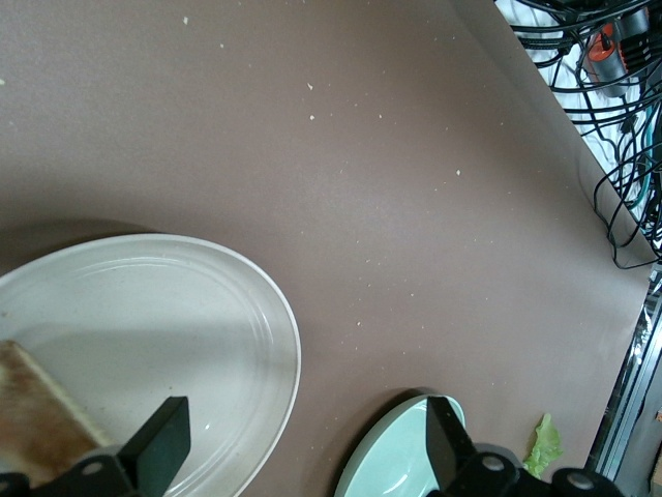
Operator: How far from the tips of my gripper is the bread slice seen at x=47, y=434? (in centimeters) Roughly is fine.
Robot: 11 centimeters.
